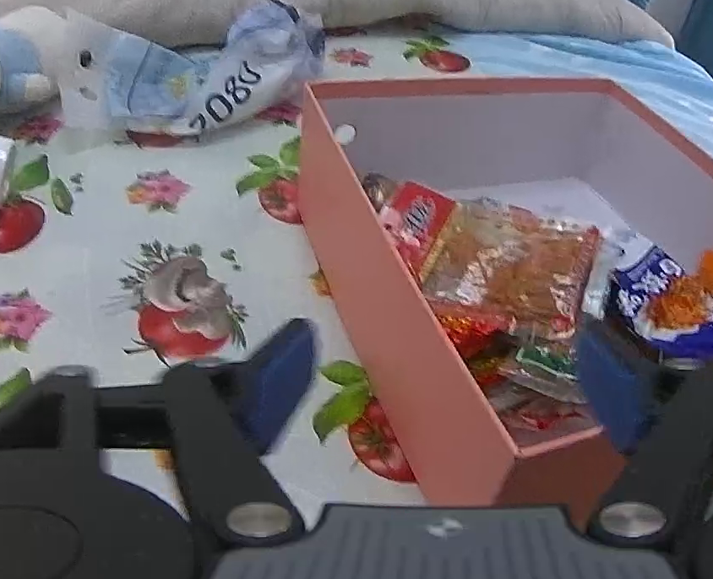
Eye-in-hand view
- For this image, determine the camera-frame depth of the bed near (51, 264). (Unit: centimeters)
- Estimated at 45.0 cm.
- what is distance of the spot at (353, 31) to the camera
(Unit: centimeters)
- That's 82.2 cm.
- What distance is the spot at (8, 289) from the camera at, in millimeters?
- Around 423 mm.
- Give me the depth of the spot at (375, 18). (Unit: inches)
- Maybe 31.5 in.
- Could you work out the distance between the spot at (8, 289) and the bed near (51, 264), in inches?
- Straight line: 1.7 in.
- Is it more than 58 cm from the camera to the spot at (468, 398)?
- No
